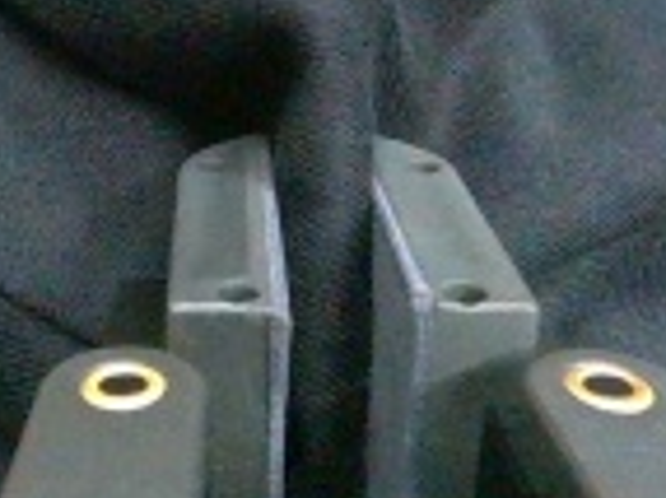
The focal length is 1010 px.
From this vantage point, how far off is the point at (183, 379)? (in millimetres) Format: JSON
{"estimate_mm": 69}

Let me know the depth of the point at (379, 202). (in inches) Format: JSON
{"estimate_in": 3.5}

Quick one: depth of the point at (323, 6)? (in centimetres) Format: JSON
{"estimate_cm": 9.5}

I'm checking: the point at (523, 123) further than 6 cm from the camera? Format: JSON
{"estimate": true}

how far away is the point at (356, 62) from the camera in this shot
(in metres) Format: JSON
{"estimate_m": 0.096}

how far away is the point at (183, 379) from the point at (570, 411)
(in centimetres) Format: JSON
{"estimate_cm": 2.5}

